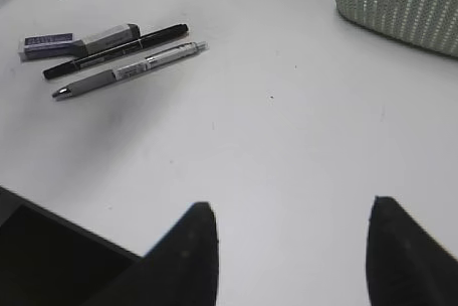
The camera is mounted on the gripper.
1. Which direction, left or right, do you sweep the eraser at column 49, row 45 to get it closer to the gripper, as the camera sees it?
right
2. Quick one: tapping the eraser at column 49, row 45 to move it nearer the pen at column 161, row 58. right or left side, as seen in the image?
left
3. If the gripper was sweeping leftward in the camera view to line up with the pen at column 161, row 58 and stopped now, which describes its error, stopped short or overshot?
stopped short
